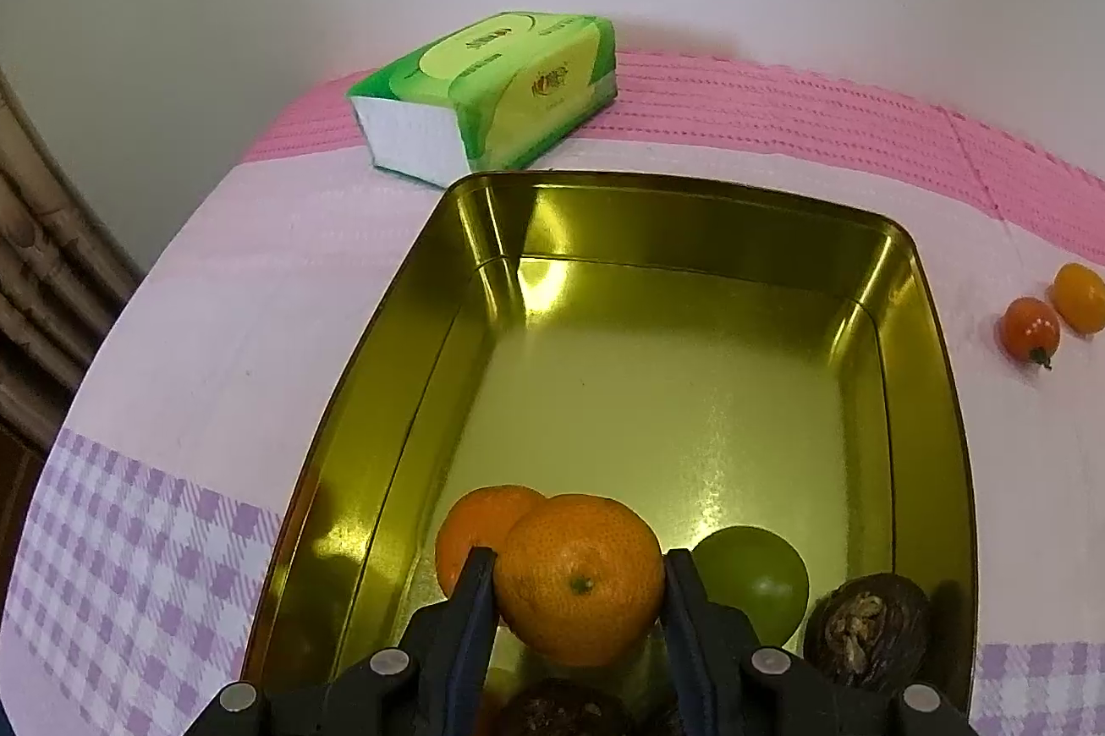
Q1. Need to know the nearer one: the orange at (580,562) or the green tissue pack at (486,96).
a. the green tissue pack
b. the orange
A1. b

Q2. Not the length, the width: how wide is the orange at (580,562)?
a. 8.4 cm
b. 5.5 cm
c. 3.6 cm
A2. c

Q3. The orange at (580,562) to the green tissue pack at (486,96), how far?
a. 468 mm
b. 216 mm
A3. b

